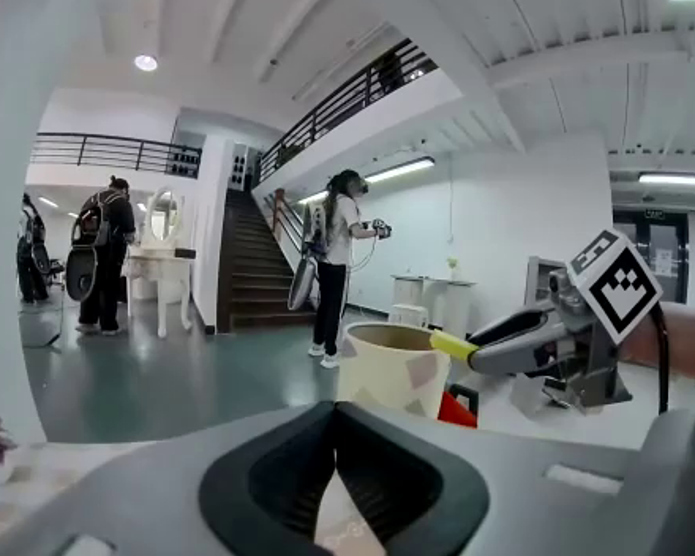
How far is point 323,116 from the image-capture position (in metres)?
3.773

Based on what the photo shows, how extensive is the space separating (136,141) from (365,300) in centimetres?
599.2

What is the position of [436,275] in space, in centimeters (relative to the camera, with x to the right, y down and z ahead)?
(125.8, -3.8, 326.3)

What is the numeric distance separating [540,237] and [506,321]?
9.597 ft

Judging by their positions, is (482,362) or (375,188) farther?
(375,188)

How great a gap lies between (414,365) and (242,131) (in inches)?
272.28

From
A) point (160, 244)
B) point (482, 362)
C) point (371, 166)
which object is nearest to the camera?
point (482, 362)

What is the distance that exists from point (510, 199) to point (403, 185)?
1670mm

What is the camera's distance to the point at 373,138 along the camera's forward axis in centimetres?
264.1

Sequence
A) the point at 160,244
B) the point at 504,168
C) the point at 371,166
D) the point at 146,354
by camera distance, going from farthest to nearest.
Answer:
the point at 371,166
the point at 504,168
the point at 160,244
the point at 146,354

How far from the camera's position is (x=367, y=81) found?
2782mm

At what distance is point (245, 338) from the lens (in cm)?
227.6

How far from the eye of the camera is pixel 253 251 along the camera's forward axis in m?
3.811

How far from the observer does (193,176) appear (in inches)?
188.34

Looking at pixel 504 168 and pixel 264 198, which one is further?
pixel 264 198

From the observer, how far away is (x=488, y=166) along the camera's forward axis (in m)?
2.738

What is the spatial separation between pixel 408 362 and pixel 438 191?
3514 millimetres

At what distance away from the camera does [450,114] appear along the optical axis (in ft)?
6.580

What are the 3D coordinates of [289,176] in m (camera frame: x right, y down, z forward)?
(-1.036, -1.881, 4.102)

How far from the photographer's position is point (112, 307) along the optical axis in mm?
1596

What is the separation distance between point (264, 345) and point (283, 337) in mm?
308

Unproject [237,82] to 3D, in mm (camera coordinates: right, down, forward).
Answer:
(-2618, -4880, 4590)

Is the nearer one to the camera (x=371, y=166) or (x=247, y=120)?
(x=371, y=166)
